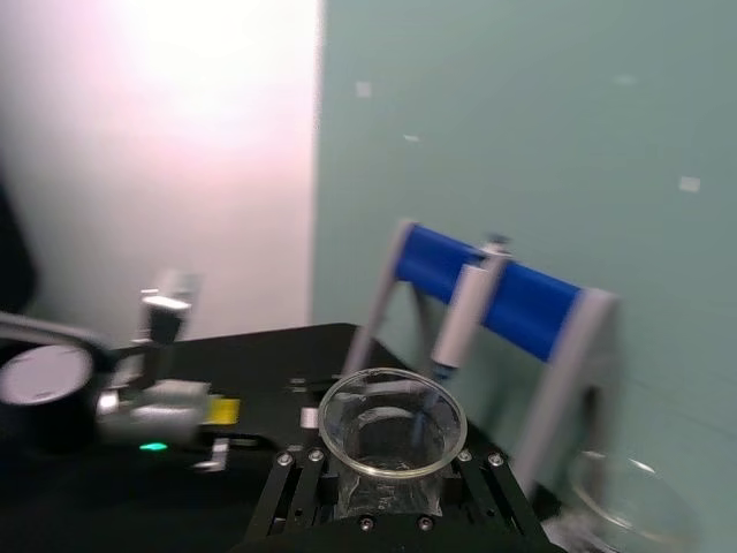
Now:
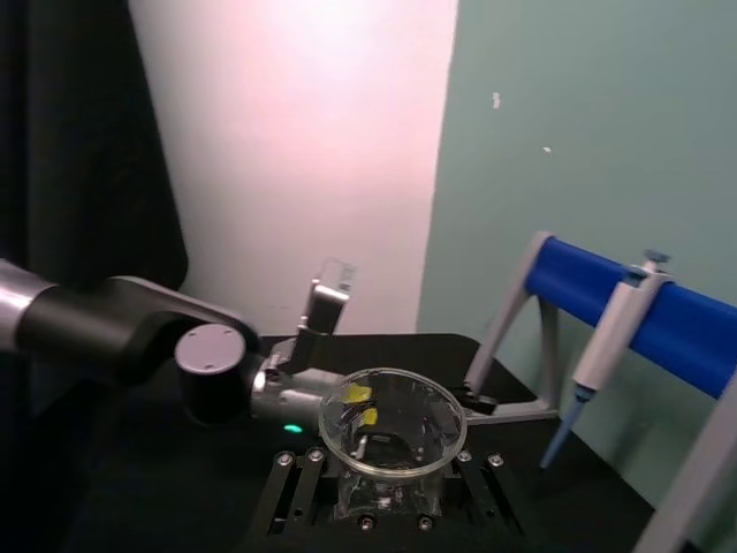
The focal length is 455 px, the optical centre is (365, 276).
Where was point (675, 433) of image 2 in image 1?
[530, 396]
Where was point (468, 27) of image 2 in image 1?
[334, 16]
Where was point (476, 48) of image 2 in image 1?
[343, 38]
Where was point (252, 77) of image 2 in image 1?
[103, 63]
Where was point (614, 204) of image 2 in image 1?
[470, 190]
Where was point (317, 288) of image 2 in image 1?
[148, 300]
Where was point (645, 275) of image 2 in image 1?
[489, 257]
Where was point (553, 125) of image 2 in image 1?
[415, 115]
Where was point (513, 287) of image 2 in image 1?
[382, 274]
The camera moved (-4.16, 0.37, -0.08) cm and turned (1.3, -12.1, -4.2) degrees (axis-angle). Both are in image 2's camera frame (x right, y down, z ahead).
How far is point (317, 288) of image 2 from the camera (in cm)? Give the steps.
In image 1: (148, 300)
Lens distortion: small
With the camera's turn undone = (148, 300) rotated by (-1.3, 12.1, 4.2) degrees = (255, 297)
Shift in x = 255 - 317 = -62 px
Pixels from centre = 255 - 365 = -110 px
Depth = (focal length * move right - pixels from centre * move ahead) / shift = (455 * (-4.16) - (-110) * (-0.08)) / (-62) = (-1892.8 - 8.8) / (-62) = -1901.6 / (-62) = 30.7 cm
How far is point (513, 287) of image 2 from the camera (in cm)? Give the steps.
In image 1: (382, 274)
Lens distortion: small
With the camera's turn undone = (382, 274) rotated by (-1.3, 12.1, 4.2) degrees = (480, 289)
Shift in x = 480 - 513 = -33 px
Pixels from centre = 480 - 365 = 115 px
Depth = (focal length * move right - pixels from centre * move ahead) / shift = (455 * (-4.16) - 115 * (-0.08)) / (-33) = (-1892.8 - (-9.2)) / (-33) = -1883.6 / (-33) = 57.1 cm
